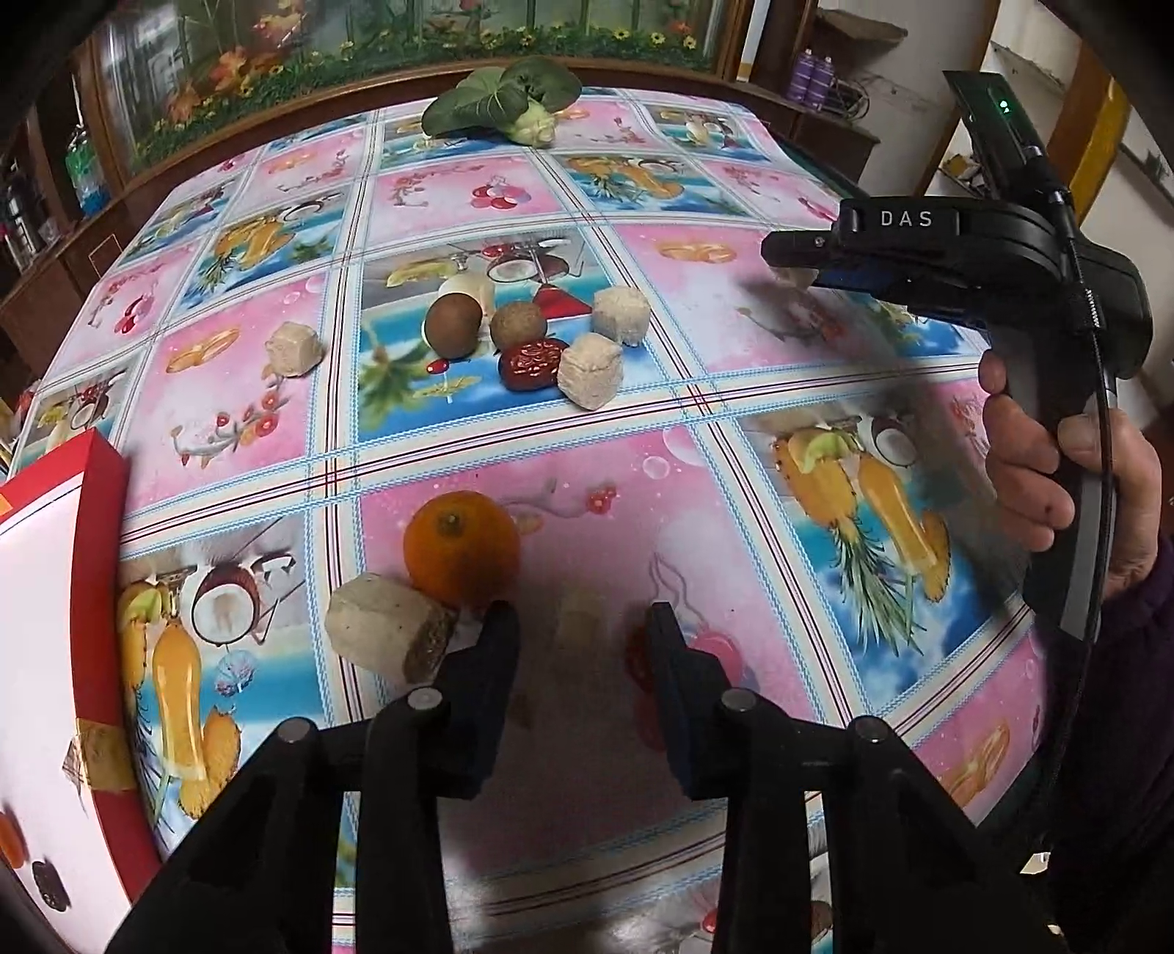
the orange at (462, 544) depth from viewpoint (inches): 4.3
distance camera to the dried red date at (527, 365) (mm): 157
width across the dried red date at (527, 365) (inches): 0.9
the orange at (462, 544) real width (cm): 3.1
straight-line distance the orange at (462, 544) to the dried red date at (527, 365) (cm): 7.6
